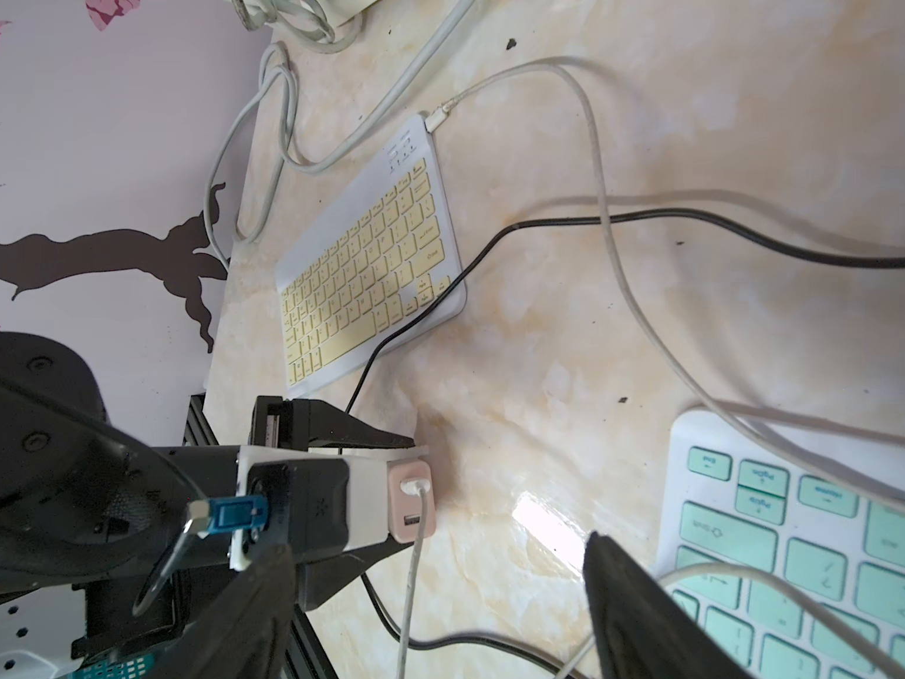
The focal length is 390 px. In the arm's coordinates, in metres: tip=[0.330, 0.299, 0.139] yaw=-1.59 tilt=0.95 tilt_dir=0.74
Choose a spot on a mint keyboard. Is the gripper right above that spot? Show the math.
Mint keyboard: at (836, 549)
Spot straight below the gripper: (625, 491)
Error right in the image ≈ 0.068 m
Error up in the image ≈ -0.009 m
Image right, in the arm's axes = (cos(yaw), sin(yaw)) = (cos(-1.59), sin(-1.59)) = (-0.019, -1.000)
Image up, in the arm's axes = (-sin(yaw), cos(yaw)) = (1.000, -0.019)
Move = error right * image right + error up * image up = 0.068 * (-0.019, -1.000) + (-0.009) * (1.000, -0.019) = (-0.010, -0.068) m
Goal = tip + move = (0.330, 0.299) + (-0.010, -0.068) = (0.320, 0.231) m
Distance to move = sqrt((-0.010)^2 + (-0.068)^2) = 0.069 m
Lined up (within 0.02 m)? 0.069 >= 0.02, so no
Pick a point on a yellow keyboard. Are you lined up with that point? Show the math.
Yellow keyboard: at (367, 263)
Spot straight below the gripper: (625, 491)
Error right in the image ≈ -0.195 m
Error up in the image ≈ 0.149 m
Image right, in the arm's axes = (cos(yaw), sin(yaw)) = (cos(-1.59), sin(-1.59)) = (-0.019, -1.000)
Image up, in the arm's axes = (-sin(yaw), cos(yaw)) = (1.000, -0.019)
Move = error right * image right + error up * image up = -0.195 * (-0.019, -1.000) + 0.149 * (1.000, -0.019) = (0.153, 0.192) m
Goal = tip + move = (0.330, 0.299) + (0.153, 0.192) = (0.483, 0.491) m
Distance to move = sqrt(0.153^2 + 0.192^2) = 0.246 m
Lined up (within 0.02 m)? 0.246 >= 0.02, so no
